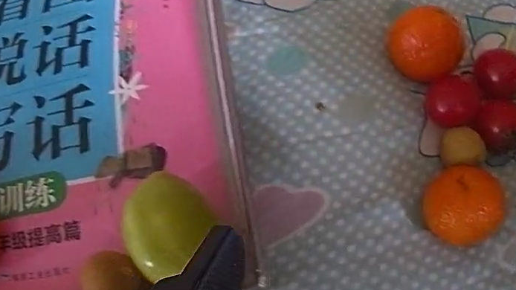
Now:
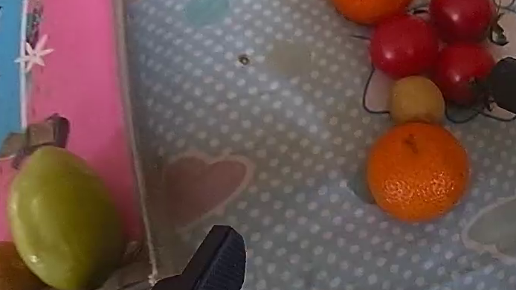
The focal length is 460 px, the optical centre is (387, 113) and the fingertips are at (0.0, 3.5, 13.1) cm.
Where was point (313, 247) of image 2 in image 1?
[378, 264]
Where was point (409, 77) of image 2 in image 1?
[456, 128]
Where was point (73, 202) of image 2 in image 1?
[192, 220]
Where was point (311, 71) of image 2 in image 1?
[376, 120]
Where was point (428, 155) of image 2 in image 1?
[475, 191]
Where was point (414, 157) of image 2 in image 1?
[464, 192]
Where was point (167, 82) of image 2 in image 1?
[255, 122]
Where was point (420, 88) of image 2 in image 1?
[466, 137]
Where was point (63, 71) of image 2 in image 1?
[158, 105]
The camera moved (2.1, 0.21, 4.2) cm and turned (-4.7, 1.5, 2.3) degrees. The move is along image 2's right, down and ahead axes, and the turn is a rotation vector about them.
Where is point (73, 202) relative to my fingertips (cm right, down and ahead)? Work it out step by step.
Same point in image 1: (192, 220)
Lens distortion: too large to triangulate
Estimated depth ≈ 11.5 cm
Right of the camera ≈ -9.6 cm
Down from the camera ≈ 2.7 cm
From the fingertips = (right, down, depth) - fingertips = (-9.6, 2.7, 11.5) - (0.0, 3.5, 13.1) = (-9.6, -0.8, -1.6) cm
Between the fingers? no
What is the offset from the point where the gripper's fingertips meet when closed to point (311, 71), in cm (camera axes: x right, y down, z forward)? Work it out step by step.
Same point in image 1: (376, 120)
Lens distortion: small
With the camera's turn undone = (376, 120) rotated by (4.7, -1.5, -2.3) degrees = (363, 83)
Disparity in x = 363 - 311 = 52 px
Pixels from centre = 363 - 387 = -24 px
Depth = (focal length · move right - pixels from centre · move ahead) / disparity = (460 · 2.1 - (-24) · 4.2) / 52 = (966 - (-100.8)) / 52 = 1066.8 / 52 = 20.5 cm
Right of the camera = (x - centre x) · depth / focal length = (311 - 387) · 20.5 / 460 = -3.4 cm
Down from the camera = (y - centre y) · depth / focal length = (71 - 113) · 20.5 / 460 = -1.9 cm
From the fingertips = (right, down, depth) - fingertips = (-3.4, -1.9, 20.5) - (0.0, 3.5, 13.1) = (-3.4, -5.4, 7.4) cm
Between the fingers? no
